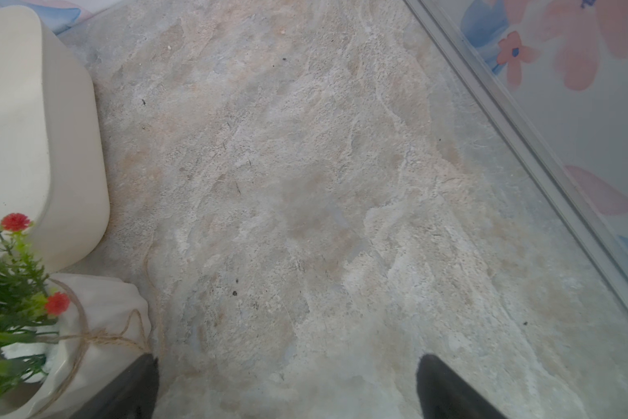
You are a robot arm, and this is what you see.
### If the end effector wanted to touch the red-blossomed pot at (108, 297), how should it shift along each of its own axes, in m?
Left 0.155 metres, down 0.074 metres, forward 0.113 metres.

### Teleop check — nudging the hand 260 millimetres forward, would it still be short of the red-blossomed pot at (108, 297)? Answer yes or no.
No.

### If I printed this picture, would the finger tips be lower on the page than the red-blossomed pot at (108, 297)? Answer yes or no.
Yes.

